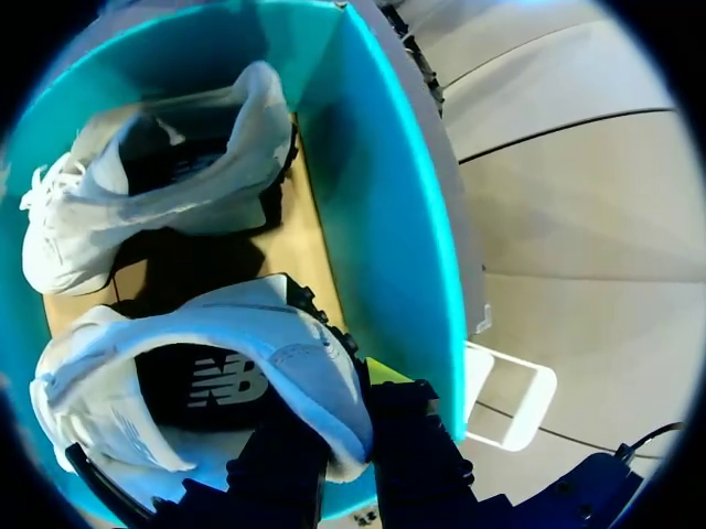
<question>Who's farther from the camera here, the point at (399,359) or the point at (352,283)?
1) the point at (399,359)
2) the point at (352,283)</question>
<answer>2</answer>
